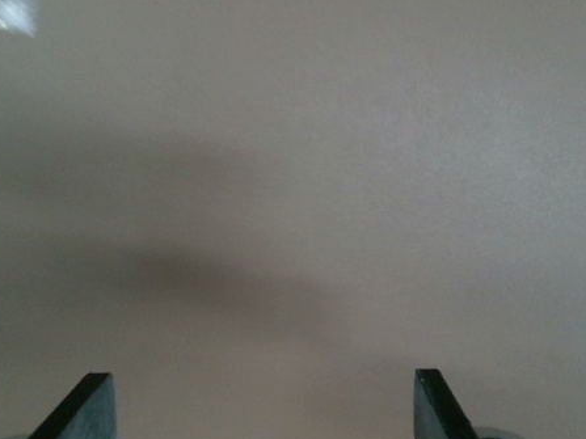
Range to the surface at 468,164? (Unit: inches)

The depth is 11.2 in.

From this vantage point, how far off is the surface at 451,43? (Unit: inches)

Approximately 10.7 in.

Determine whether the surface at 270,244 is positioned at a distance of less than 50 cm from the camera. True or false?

True

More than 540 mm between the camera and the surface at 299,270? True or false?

False

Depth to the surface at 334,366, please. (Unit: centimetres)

About 29.8 cm.

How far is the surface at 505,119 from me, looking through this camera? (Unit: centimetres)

28.1 cm from the camera.

